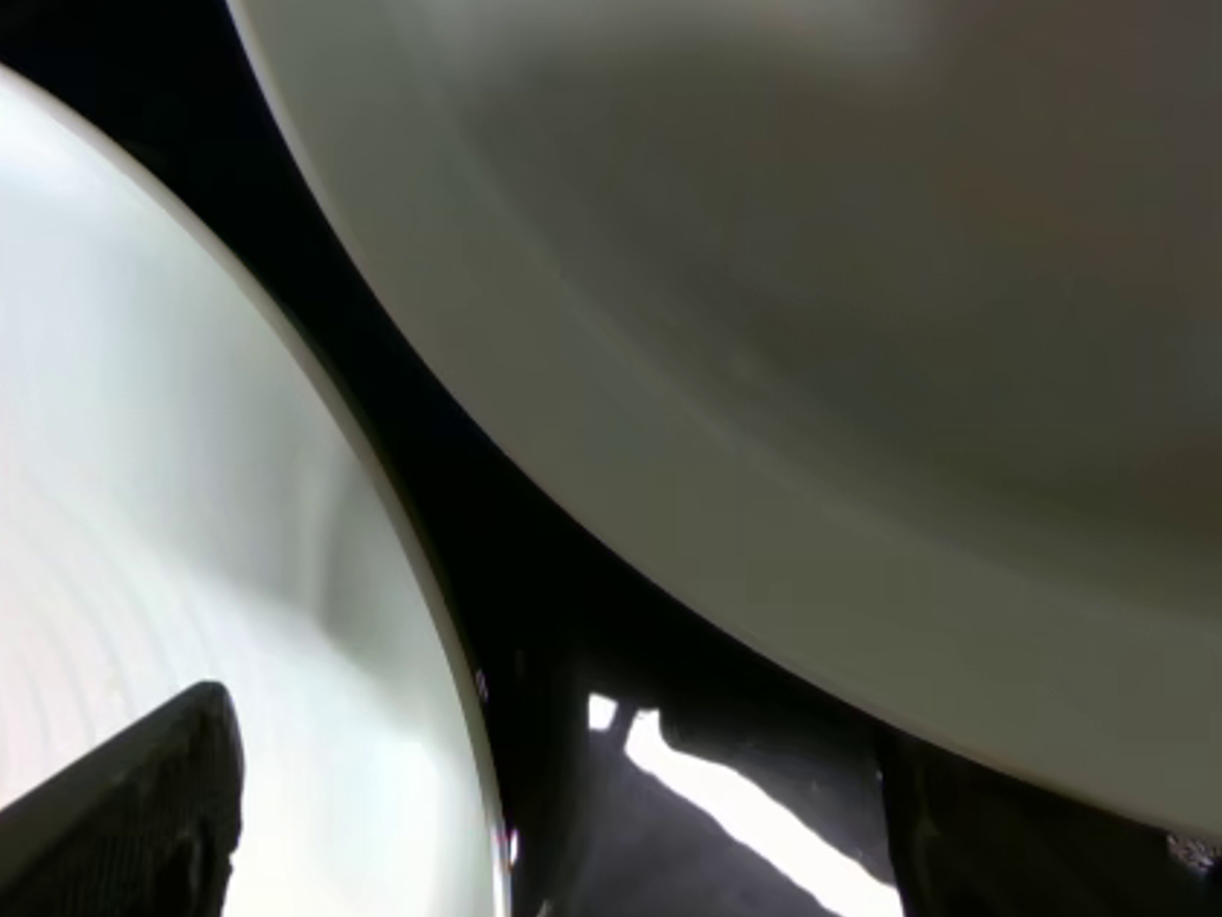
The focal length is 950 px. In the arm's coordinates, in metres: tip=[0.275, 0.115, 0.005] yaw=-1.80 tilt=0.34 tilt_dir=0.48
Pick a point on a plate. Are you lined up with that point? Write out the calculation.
Plate: at (15, 506)
Spot straight below the gripper: (582, 699)
Error right in the image ≈ -0.077 m
Error up in the image ≈ 0.018 m
Image right, in the arm's axes = (cos(yaw), sin(yaw)) = (cos(-1.80), sin(-1.80)) = (-0.227, -0.974)
Image up, in the arm's axes = (-sin(yaw), cos(yaw)) = (0.974, -0.227)
Move = error right × image right + error up × image up = -0.077 × (-0.227, -0.974) + 0.018 × (0.974, -0.227) = (0.035, 0.071) m
New position = tip + move = (0.275, 0.115) + (0.035, 0.071) = (0.310, 0.186) m
Length of the move = √(0.035² + 0.071²) = 0.079 m
Lined up (within 0.02 m)? 0.079 ≥ 0.02, so no
